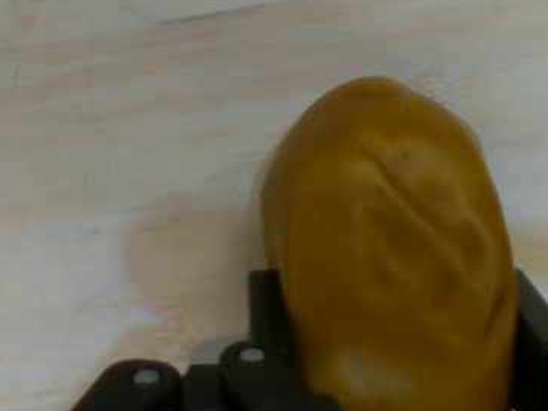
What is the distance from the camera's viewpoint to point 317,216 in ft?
0.528

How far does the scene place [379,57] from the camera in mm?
243

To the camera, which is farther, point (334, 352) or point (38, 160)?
point (38, 160)

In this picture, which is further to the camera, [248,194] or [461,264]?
[248,194]

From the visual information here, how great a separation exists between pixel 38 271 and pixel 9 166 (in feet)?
0.099

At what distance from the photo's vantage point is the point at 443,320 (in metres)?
0.154

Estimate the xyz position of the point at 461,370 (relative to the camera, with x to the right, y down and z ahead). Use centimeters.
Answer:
(3.0, 2.7, 15.4)

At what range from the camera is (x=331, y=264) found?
15.8cm

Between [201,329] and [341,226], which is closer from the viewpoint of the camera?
[341,226]

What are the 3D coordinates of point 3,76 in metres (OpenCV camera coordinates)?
(-0.075, -0.036, 0.250)

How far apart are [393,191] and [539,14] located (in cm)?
10.5

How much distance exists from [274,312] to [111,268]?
3.84 inches

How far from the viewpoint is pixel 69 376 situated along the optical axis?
0.250m

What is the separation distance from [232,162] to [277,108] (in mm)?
19

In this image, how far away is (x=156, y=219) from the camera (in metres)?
0.248

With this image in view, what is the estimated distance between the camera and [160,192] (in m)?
0.248

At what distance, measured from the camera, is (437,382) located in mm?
153

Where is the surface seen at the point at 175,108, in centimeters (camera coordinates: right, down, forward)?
(-2.7, -2.6, 24.7)

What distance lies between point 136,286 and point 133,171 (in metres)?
0.031

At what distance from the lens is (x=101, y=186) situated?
0.249 meters

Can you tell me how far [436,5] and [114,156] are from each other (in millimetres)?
94
